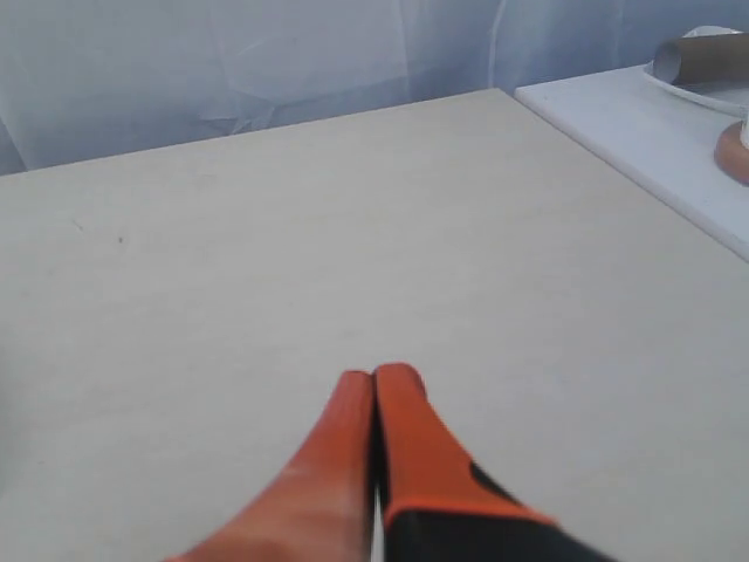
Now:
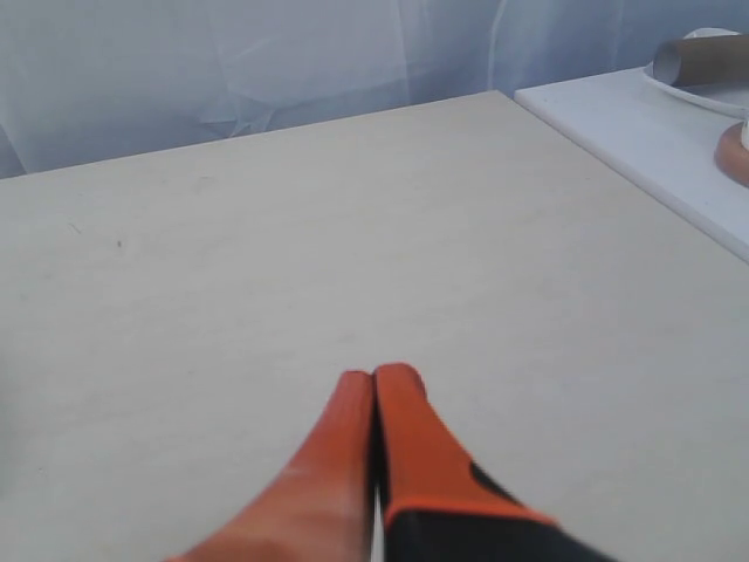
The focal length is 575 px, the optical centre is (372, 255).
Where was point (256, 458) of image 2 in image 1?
[257, 454]
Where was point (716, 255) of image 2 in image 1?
[715, 254]
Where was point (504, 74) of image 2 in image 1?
[505, 72]
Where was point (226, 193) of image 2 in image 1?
[227, 190]
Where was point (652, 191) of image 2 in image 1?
[652, 189]
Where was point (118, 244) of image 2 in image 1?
[119, 240]
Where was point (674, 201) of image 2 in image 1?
[674, 200]
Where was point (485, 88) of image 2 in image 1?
[485, 86]
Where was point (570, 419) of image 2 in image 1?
[569, 416]
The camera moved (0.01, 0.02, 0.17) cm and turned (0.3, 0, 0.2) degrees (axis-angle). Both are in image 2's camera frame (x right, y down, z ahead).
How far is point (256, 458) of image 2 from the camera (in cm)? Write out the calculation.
Match in image 1: (257, 454)
Lens distortion: small
Corrected for the turn = (257, 454) rotated by (-0.3, 0, -0.2) degrees = (257, 458)
Disparity in x = 257 - 256 = 1 px, too small to triangulate
Depth ≈ 30.6 cm
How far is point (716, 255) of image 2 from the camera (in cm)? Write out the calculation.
Match in image 1: (715, 254)
Lens distortion: small
Corrected for the turn = (715, 254) rotated by (-0.3, 0, -0.2) degrees = (715, 256)
Disparity in x = 715 - 716 = -1 px, too small to triangulate
Depth ≈ 41.2 cm
